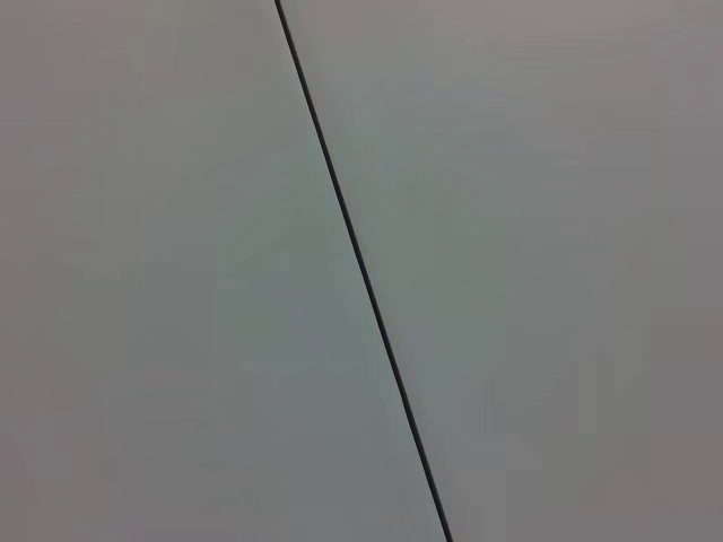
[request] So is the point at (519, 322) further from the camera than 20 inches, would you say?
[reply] no
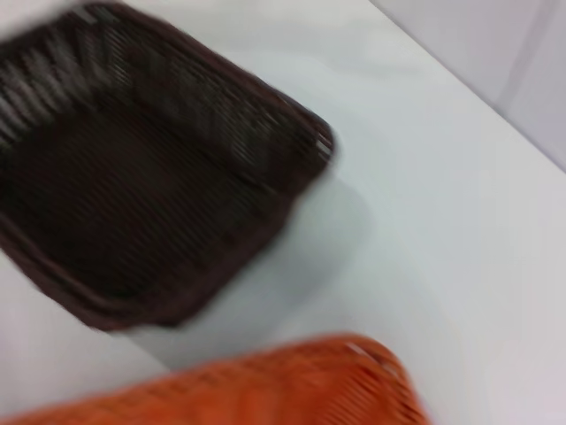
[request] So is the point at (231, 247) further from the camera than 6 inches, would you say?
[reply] yes
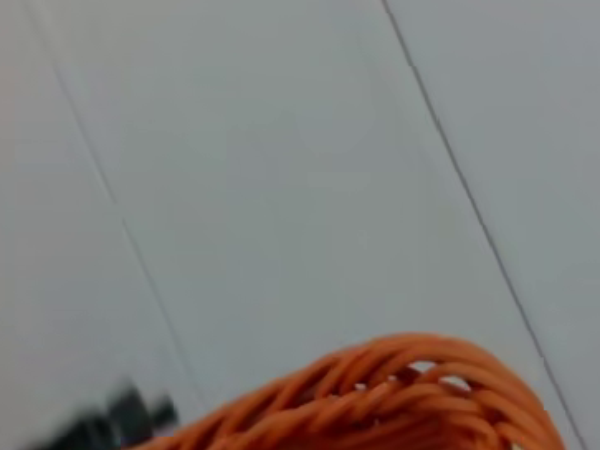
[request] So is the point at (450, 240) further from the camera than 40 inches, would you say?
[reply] no
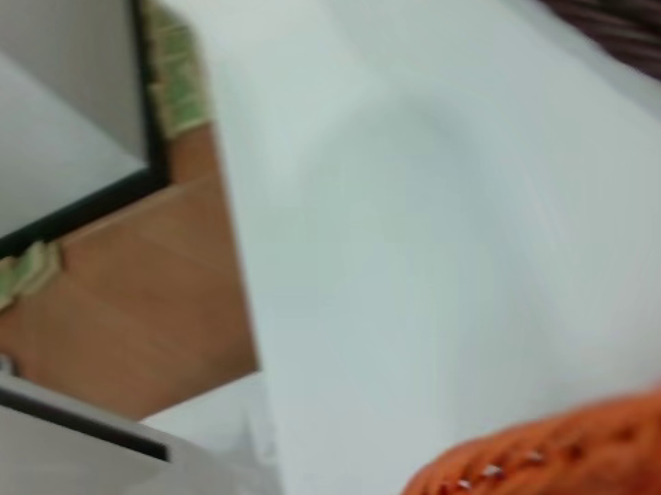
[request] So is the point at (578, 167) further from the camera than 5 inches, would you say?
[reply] yes
